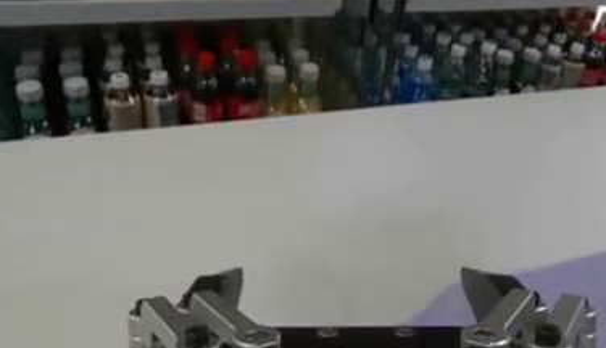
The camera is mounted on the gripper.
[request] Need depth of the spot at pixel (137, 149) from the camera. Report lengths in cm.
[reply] About 41.2 cm.
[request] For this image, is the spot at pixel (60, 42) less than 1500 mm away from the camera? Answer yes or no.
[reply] Yes.
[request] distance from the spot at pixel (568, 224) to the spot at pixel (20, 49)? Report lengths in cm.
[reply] About 98.6 cm.
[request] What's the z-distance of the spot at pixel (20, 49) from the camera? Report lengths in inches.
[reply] About 39.3 in.
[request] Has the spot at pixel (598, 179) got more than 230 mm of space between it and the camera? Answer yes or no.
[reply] Yes.
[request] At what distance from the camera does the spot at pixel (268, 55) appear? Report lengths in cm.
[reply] About 107.2 cm.
